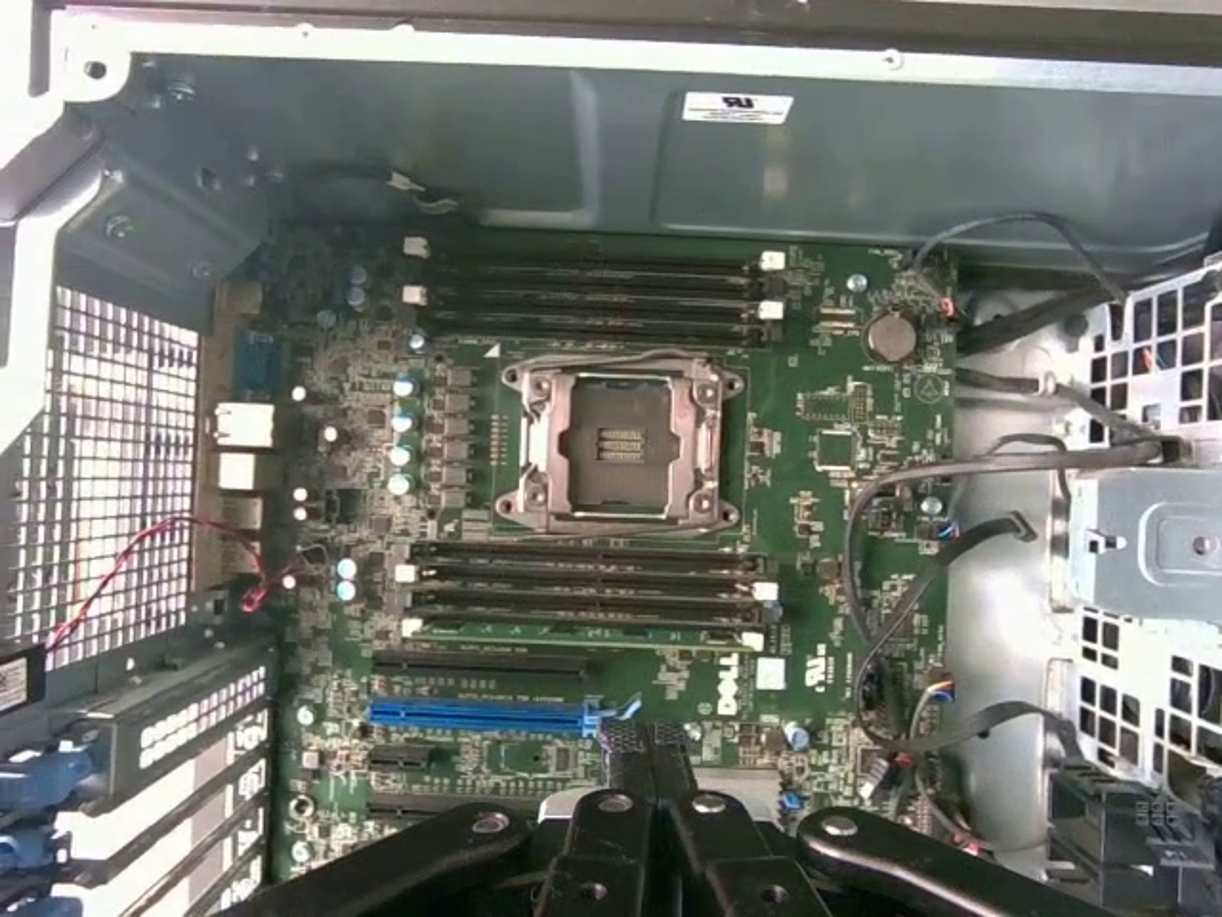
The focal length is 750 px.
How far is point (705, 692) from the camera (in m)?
0.32
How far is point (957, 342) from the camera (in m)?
0.33
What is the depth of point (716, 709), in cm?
32.1
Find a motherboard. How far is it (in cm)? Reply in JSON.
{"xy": [579, 453], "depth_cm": 32.0}
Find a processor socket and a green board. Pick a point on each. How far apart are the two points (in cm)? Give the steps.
Processor socket: pixel (621, 430), depth ≈ 32.1 cm
Green board: pixel (825, 415), depth ≈ 32.3 cm
Gap across the image ≈ 8.8 cm
Depth gap = 32.3 - 32.1 = 0.2 cm
Straight-line distance = √(gap across the image² + depth gap²) = √(8.8² + 0.2²) = 8.8 cm
